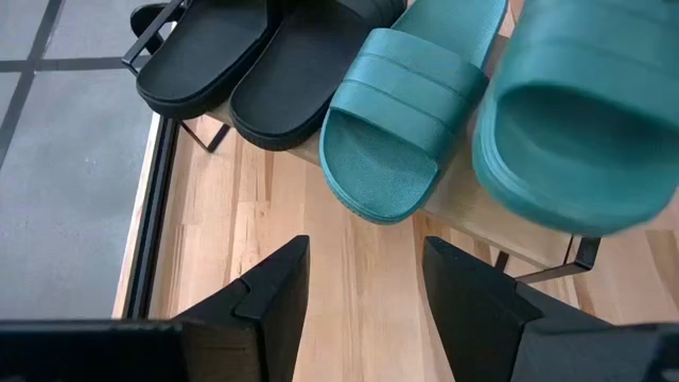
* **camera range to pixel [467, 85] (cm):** 23.8
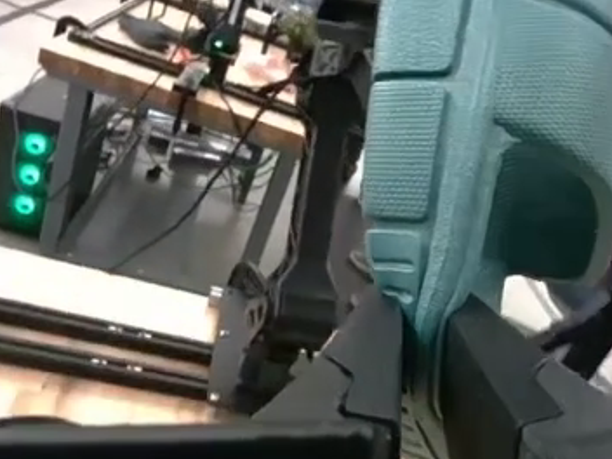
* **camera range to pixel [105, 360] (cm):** 64.1
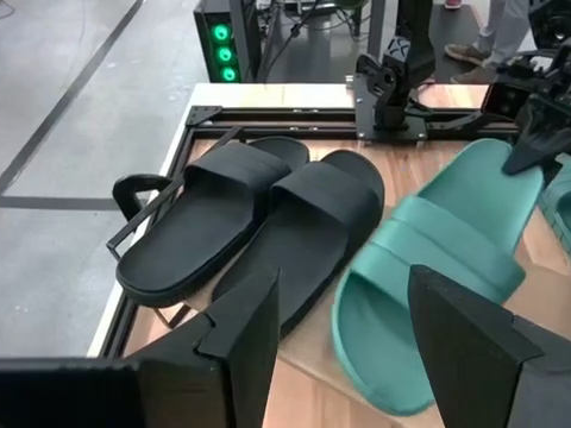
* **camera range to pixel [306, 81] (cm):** 218.0
